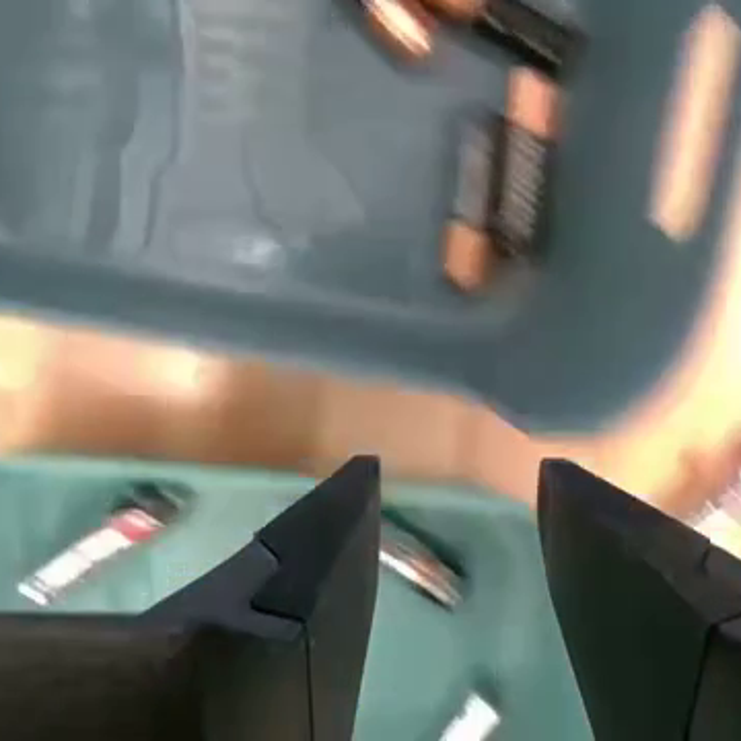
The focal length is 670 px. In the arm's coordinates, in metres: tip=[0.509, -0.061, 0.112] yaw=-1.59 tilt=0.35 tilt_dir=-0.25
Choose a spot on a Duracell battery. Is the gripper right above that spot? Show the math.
Duracell battery: at (532, 33)
Spot straight below the gripper: (410, 437)
Error right in the picture ~ 0.033 m
Error up in the picture ~ 0.115 m
Picture right, in the arm's axes = (cos(yaw), sin(yaw)) = (cos(-1.59), sin(-1.59)) = (-0.019, -1.000)
Picture up, in the arm's axes = (-sin(yaw), cos(yaw)) = (1.000, -0.019)
Move = error right * picture right + error up * picture up = 0.033 * (-0.019, -1.000) + 0.115 * (1.000, -0.019) = (0.114, -0.035) m
Target = tip + move = (0.509, -0.061) + (0.114, -0.035) = (0.623, -0.096) m
Length of the move = sqrt(0.114**2 + (-0.035)**2) = 0.119 m
Lined up (within 0.02 m)? 0.119 >= 0.02, so no
